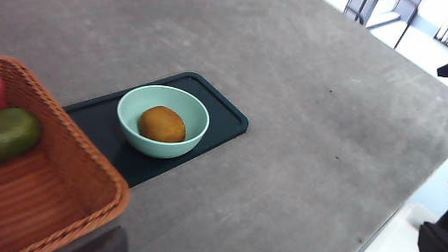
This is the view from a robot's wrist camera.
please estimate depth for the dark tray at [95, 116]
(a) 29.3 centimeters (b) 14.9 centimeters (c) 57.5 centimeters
(c) 57.5 centimeters
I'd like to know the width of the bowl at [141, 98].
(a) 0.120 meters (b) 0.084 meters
(a) 0.120 meters
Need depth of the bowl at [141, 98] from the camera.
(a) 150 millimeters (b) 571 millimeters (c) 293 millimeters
(b) 571 millimeters
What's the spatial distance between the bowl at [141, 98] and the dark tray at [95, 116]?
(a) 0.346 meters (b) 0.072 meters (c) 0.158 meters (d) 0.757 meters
(b) 0.072 meters
